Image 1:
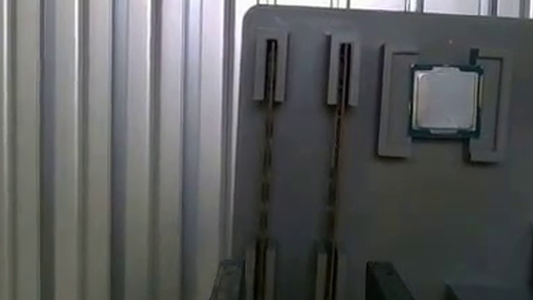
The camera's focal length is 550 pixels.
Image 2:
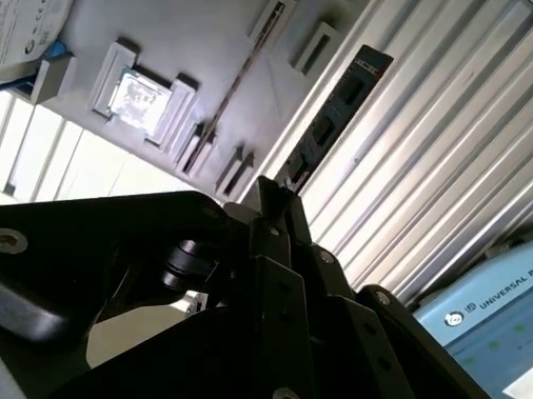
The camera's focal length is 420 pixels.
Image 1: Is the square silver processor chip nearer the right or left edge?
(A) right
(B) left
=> (A)
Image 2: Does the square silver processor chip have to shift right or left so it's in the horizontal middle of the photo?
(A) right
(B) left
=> (A)
